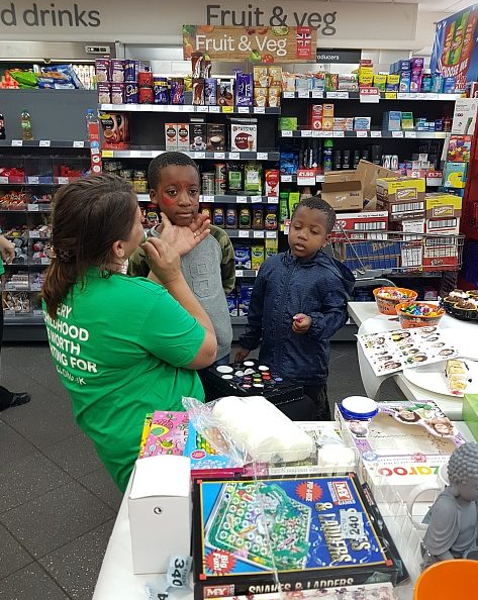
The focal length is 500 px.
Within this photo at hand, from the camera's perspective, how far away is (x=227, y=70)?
26.2 ft

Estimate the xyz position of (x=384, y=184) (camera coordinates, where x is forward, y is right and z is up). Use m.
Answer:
(3.42, 1.00, 0.79)

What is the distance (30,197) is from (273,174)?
207cm

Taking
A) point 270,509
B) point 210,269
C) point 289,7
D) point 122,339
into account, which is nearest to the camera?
point 270,509

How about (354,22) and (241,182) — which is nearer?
(241,182)

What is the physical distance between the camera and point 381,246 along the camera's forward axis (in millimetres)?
3459

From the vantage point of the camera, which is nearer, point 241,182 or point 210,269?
point 210,269

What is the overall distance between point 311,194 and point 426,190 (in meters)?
1.02

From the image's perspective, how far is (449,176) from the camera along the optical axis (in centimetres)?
390

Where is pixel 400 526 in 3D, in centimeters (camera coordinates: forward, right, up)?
(94, 31, -43)

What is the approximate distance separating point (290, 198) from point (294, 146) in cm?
49

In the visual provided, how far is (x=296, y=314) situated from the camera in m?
2.16

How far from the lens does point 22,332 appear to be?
439 centimetres

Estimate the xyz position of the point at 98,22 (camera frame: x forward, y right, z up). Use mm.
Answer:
(7853, -2214, 4370)

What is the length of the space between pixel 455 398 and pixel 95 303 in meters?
1.15

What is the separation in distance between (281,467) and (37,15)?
29.0 ft

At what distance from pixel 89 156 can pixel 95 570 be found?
3.33 metres

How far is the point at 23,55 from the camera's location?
26.1 feet

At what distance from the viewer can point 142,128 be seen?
4418 mm

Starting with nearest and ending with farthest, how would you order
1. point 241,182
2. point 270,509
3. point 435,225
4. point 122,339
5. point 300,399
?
1. point 270,509
2. point 122,339
3. point 300,399
4. point 435,225
5. point 241,182

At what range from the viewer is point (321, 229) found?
7.18 ft

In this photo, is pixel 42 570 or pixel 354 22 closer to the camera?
pixel 42 570

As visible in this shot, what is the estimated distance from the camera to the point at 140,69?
4033 mm
